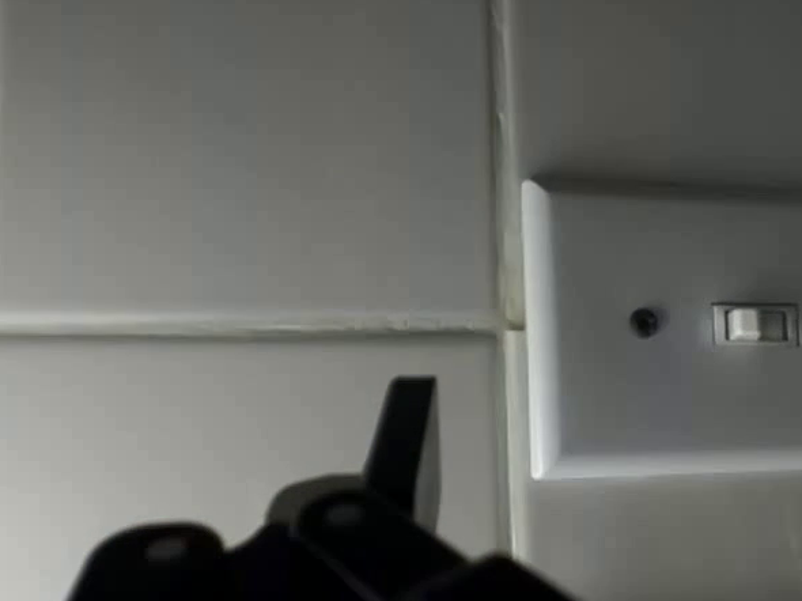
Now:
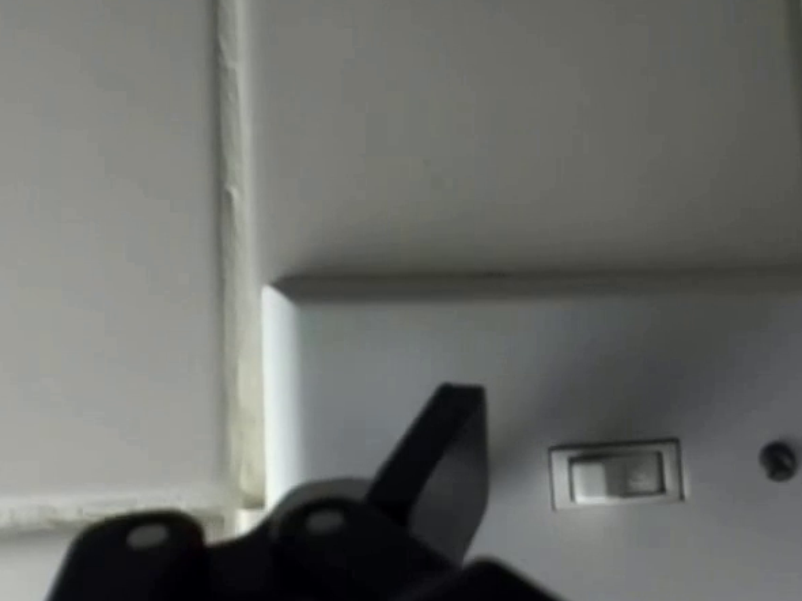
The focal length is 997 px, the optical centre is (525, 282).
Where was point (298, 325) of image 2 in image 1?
[550, 208]
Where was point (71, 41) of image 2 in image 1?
[396, 4]
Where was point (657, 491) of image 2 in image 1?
[782, 339]
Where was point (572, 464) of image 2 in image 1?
[727, 314]
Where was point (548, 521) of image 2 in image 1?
[710, 351]
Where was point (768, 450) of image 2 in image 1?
out of view
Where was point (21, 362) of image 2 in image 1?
[367, 221]
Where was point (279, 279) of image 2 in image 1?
[533, 176]
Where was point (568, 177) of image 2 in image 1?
[721, 119]
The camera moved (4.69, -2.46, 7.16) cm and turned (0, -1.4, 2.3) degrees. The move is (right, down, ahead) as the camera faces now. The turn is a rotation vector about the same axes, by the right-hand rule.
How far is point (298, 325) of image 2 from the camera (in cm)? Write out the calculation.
Same point in image 1: (550, 208)
Lens distortion: small
With the camera's turn undone = (550, 208) rotated by (0, 1.4, -2.3) degrees = (571, 207)
Disparity in x = 571 - 298 = 273 px
Pixels from centre = 571 - 525 = 46 px
Depth = (focal length * move right - pixels from centre * move ahead) / disparity = (997 * 4.69 - 46 * 7.16) / 273 = (4675.93 - 329.36) / 273 = 4346.57 / 273 = 15.9 cm
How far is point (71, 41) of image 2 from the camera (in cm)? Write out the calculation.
Same point in image 1: (396, 4)
Lens distortion: small
With the camera's turn undone = (396, 4) rotated by (0, 1.4, -2.3) degrees = (410, 10)
Disparity in x = 410 - 71 = 339 px
Pixels from centre = 410 - 525 = -115 px
Depth = (focal length * move right - pixels from centre * move ahead) / disparity = (997 * 4.69 - (-115) * 7.16) / 339 = (4675.93 - (-823.4)) / 339 = 5499.33 / 339 = 16.2 cm
